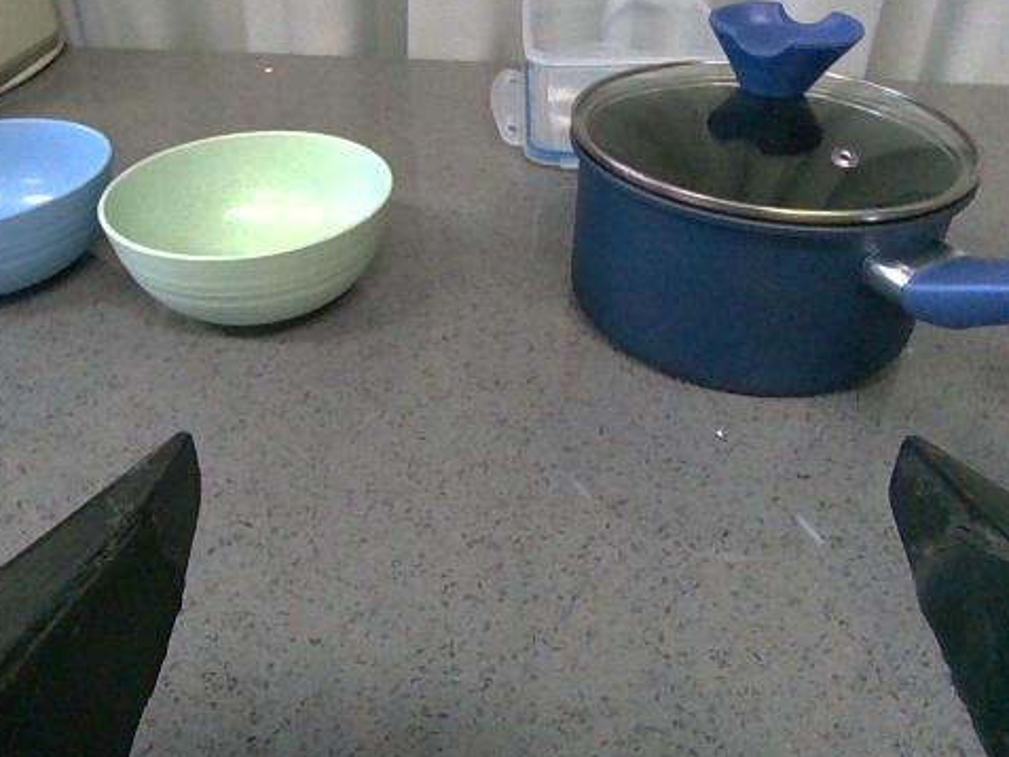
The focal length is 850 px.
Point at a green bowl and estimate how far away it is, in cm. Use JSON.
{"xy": [250, 227], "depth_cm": 44.3}
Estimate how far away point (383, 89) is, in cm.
67.2
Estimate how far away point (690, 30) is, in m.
0.673
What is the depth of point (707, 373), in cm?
34.6
